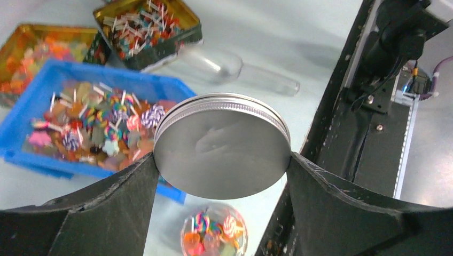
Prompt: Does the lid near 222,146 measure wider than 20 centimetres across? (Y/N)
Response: N.

